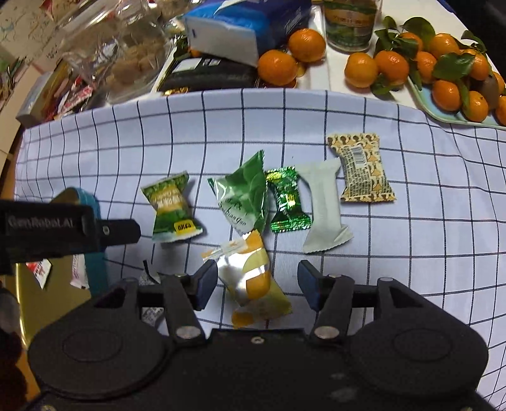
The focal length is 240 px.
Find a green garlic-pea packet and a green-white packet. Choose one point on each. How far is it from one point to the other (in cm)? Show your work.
Green garlic-pea packet: pixel (170, 205), depth ≈ 20.9 cm
Green-white packet: pixel (243, 196), depth ≈ 19.0 cm
Offset in the image plane ≈ 7.0 cm
Depth offset = 20.9 − 19.0 = 1.9 cm
Distance = √(offset in the image plane² + depth offset²) = √(7.0² + 1.9²) = 7.3 cm
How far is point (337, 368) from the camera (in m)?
0.043
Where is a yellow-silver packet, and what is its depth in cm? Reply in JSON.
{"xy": [253, 281], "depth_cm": 18.2}
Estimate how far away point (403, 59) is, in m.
0.191
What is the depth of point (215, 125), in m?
0.234
